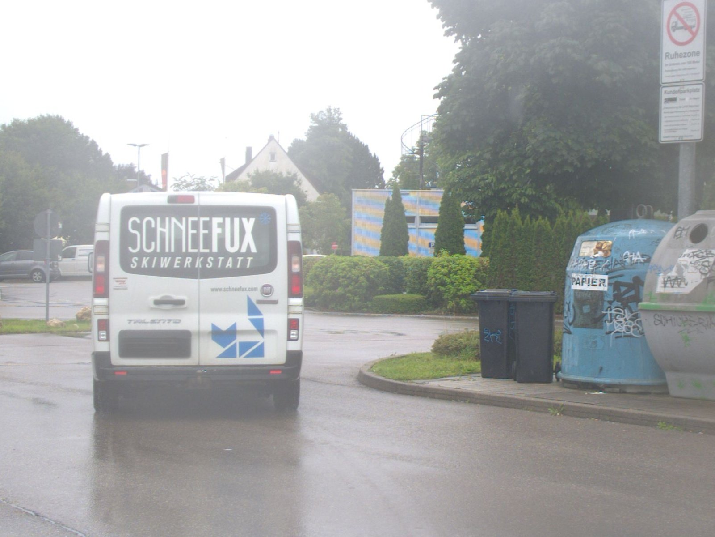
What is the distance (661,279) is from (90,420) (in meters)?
5.24

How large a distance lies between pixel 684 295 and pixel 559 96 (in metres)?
6.93

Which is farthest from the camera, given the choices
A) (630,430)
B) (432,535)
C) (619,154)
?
(619,154)

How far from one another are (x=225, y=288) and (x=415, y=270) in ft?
119

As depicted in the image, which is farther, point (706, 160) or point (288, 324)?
point (706, 160)

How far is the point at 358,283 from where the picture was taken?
1825 inches

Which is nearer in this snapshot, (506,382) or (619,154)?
(506,382)

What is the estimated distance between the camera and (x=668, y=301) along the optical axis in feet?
44.3

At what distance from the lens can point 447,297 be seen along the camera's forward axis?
46.6 meters

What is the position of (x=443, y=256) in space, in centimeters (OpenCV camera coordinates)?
(294, -41, 5238)

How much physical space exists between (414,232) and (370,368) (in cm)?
3831

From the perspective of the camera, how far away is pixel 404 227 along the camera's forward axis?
188 ft

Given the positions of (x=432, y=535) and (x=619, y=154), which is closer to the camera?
(x=432, y=535)

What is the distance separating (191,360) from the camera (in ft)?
42.1

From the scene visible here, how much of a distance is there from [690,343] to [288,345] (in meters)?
3.51

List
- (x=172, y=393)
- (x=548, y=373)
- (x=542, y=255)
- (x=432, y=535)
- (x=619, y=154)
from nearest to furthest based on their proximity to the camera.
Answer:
(x=432, y=535) → (x=172, y=393) → (x=548, y=373) → (x=619, y=154) → (x=542, y=255)

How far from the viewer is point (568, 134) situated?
58.6ft

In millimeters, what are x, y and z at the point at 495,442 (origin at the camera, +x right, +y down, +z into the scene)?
(1056, 1317, 11704)

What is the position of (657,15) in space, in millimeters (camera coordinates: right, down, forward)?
(3382, -2828, 17285)

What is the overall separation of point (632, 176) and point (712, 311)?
5.57 meters

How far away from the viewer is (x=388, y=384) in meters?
16.1

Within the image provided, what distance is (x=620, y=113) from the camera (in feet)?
59.3

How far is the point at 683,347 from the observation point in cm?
1348
